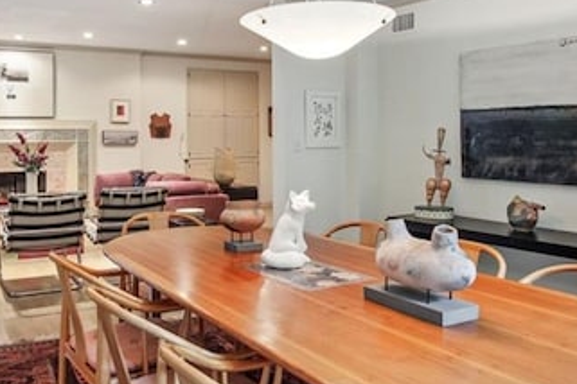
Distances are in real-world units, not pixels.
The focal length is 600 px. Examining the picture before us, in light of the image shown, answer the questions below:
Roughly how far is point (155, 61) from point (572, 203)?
694 centimetres

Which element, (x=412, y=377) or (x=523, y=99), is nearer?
(x=412, y=377)

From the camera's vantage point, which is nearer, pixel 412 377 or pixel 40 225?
pixel 412 377

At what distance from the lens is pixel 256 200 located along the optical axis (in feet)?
33.9

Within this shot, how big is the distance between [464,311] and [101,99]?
7807 millimetres

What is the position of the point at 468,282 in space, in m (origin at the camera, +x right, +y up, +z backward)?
(0.49, -0.24, -1.72)

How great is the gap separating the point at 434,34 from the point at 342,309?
3.30 metres

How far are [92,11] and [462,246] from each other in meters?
4.73

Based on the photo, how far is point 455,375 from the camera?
140cm

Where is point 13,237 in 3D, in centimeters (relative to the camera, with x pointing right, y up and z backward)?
(-225, -37, -480)

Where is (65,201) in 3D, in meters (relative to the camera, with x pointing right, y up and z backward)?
(-1.88, -0.08, -4.93)

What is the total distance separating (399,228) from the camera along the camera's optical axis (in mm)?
1924

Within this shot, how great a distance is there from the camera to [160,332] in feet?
5.16

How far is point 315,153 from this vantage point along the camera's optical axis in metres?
5.17

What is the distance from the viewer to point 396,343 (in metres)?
1.59

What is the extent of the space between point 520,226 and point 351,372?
108 inches

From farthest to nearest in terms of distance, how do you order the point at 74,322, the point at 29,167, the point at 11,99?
the point at 11,99, the point at 29,167, the point at 74,322

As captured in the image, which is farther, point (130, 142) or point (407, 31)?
point (130, 142)

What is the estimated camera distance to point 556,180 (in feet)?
12.6

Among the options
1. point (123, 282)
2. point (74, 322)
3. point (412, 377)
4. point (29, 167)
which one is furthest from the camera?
point (29, 167)

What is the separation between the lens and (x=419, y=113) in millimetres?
4784

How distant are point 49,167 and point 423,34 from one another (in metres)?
6.05

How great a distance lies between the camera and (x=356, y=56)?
508 cm
